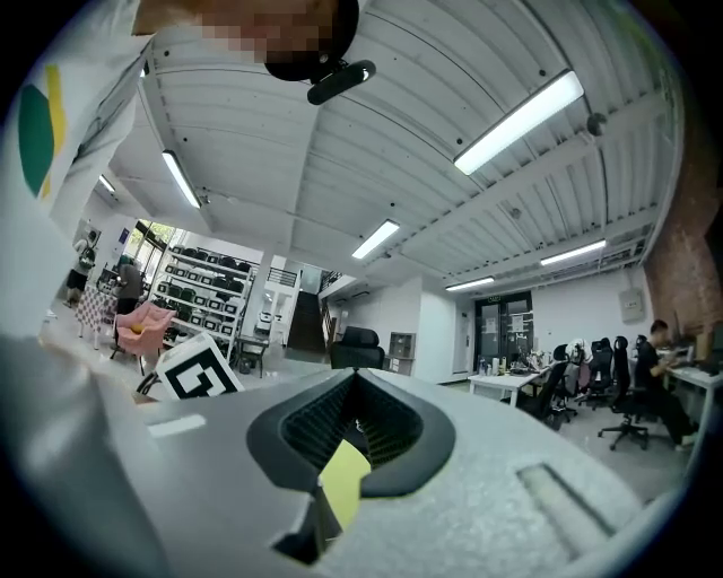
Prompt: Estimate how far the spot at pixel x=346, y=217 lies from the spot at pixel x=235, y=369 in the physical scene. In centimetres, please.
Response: 324.1

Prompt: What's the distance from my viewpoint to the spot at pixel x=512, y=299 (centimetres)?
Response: 380.1

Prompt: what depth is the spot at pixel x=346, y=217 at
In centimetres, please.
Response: 254.5

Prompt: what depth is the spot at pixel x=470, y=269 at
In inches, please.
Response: 138.3

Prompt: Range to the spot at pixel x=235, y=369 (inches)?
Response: 96.6

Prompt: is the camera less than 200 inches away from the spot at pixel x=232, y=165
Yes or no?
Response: Yes

